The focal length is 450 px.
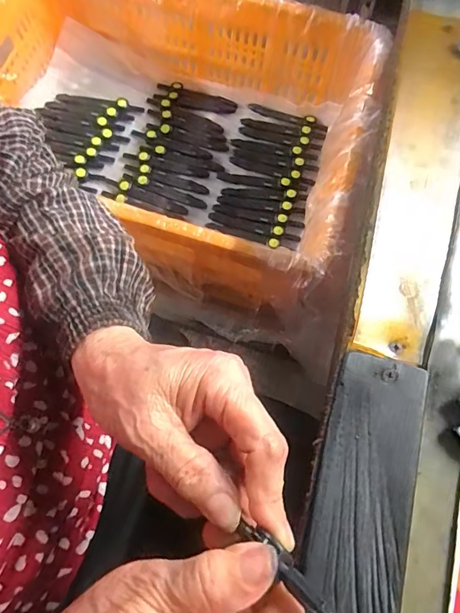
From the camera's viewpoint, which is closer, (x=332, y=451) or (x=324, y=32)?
(x=332, y=451)

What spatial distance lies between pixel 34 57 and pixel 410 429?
71.5 centimetres

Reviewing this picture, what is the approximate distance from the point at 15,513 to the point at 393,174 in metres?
0.327

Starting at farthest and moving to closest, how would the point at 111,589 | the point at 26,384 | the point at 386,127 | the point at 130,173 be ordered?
the point at 130,173 > the point at 386,127 > the point at 26,384 > the point at 111,589

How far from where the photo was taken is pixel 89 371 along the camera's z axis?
0.225 m

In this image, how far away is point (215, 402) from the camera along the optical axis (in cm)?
20.4

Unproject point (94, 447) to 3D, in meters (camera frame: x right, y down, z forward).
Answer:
(-0.104, 0.108, 0.347)

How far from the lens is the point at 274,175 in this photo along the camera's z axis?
0.661 metres

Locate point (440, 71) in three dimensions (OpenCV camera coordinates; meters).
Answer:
(0.164, -0.183, 0.344)

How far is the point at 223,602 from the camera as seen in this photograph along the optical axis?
172 mm

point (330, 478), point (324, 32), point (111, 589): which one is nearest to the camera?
point (111, 589)

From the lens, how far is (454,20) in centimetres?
36.1

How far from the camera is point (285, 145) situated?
2.240 feet

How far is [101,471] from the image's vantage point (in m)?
0.351

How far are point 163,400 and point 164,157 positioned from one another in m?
0.546

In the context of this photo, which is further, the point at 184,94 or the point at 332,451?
the point at 184,94

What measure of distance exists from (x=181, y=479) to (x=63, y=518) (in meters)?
0.151

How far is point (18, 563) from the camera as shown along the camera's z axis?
280 millimetres

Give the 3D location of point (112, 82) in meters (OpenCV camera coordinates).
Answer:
(-0.195, -0.373, 0.728)

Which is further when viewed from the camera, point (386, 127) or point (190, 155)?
point (190, 155)

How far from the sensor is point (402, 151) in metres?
0.319

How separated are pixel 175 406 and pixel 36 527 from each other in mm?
155

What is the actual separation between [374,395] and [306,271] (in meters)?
0.202
